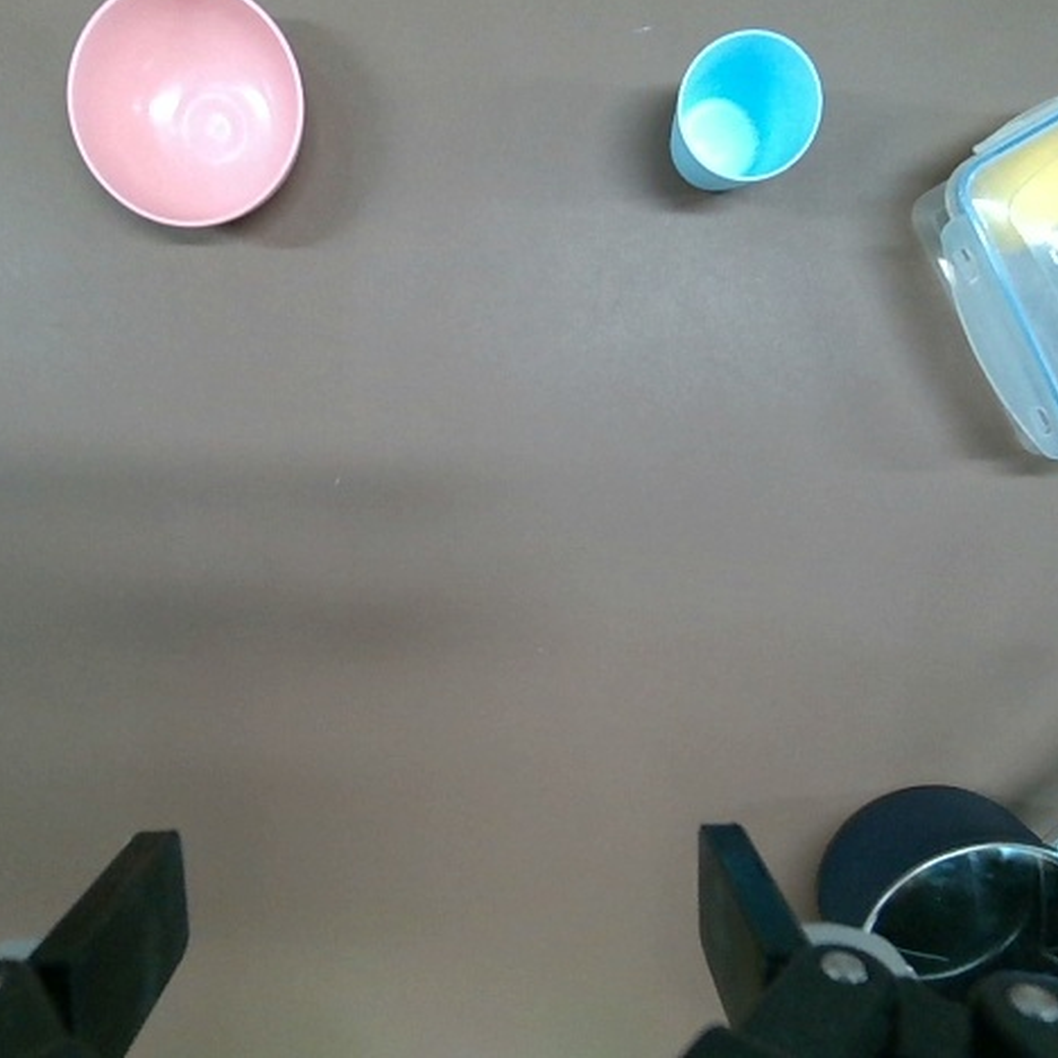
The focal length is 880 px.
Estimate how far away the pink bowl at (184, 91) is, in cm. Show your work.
Actual size ~ 13.2 cm
Edge pixels: (102, 184), (267, 19)
Size in the image = sqrt((267 - 102)**2 + (184 - 19)**2) = 233 px
Depth = focal length * actual size / size in the image = 880 * 13.2 / 233 = 49.9 cm
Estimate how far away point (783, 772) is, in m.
0.611
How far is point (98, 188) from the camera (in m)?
0.550
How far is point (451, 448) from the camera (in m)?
0.575
